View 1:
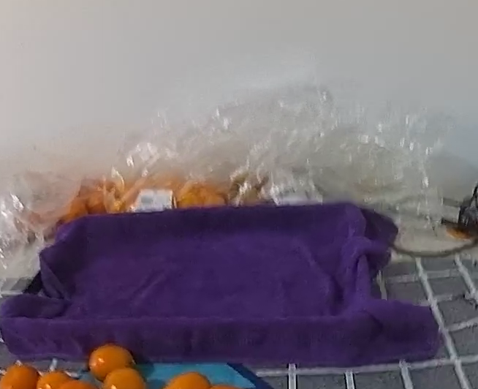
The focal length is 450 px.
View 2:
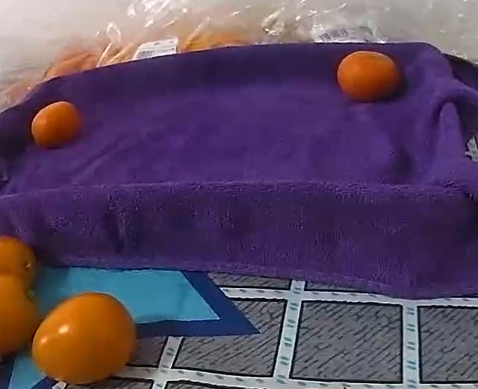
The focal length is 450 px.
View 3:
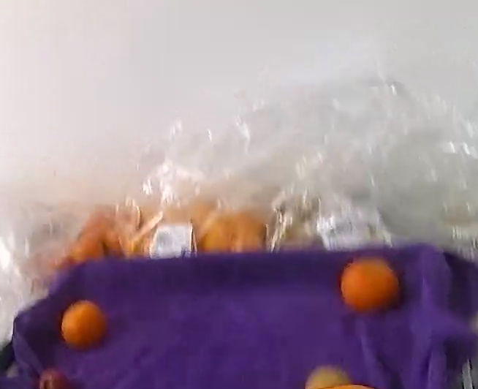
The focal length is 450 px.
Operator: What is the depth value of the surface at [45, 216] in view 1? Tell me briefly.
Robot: Maybe 0.550 m.
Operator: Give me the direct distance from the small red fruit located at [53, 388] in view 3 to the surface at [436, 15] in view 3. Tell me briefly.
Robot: roughly 0.465 m
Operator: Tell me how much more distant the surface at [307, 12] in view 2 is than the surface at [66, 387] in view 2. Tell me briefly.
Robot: Approximately 0.233 m.
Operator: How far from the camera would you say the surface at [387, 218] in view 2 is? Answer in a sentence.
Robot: The camera is 0.149 m from the surface at [387, 218] in view 2.
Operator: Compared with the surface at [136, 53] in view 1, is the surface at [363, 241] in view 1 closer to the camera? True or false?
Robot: true
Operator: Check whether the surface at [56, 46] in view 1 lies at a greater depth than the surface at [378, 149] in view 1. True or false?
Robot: true
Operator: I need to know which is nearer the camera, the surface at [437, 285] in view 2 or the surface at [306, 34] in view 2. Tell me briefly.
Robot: The surface at [437, 285] in view 2, I think.
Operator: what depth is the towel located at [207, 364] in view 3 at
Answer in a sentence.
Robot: The depth is 0.292 m.
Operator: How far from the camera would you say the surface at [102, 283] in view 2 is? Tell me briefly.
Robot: Close to 0.193 m.
